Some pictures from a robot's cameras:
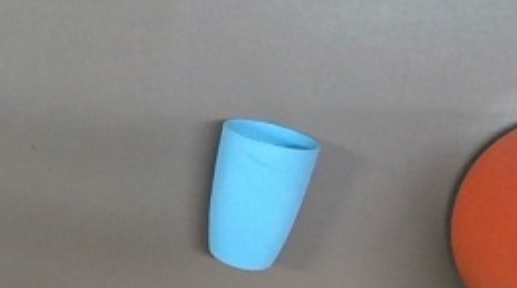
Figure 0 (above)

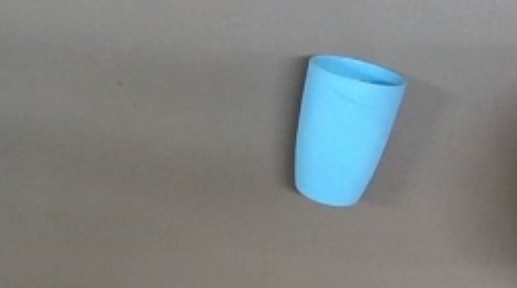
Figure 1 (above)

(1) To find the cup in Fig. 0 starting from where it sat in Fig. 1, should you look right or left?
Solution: left
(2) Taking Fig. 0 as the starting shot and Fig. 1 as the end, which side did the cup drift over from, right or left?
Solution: left
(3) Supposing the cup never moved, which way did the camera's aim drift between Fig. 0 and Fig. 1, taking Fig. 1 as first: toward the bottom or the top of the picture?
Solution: the top
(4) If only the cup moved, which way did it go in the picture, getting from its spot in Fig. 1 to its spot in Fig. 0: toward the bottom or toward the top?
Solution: toward the bottom
